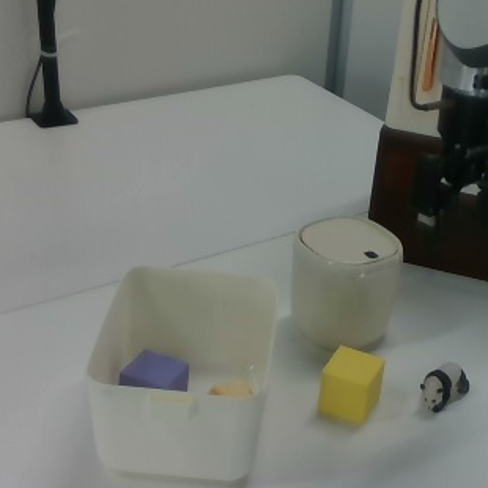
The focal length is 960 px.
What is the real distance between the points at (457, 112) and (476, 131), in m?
0.03
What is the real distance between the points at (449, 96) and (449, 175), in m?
0.08
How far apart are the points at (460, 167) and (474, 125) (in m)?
0.05
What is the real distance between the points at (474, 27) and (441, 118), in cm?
19.9
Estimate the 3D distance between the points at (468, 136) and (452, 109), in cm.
3.1
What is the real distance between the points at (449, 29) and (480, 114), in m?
0.16
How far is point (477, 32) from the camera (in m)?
0.79
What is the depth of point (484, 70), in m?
0.93
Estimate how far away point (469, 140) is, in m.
0.97
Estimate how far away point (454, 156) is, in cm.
98.1
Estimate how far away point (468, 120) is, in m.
0.96
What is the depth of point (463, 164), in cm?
99.6
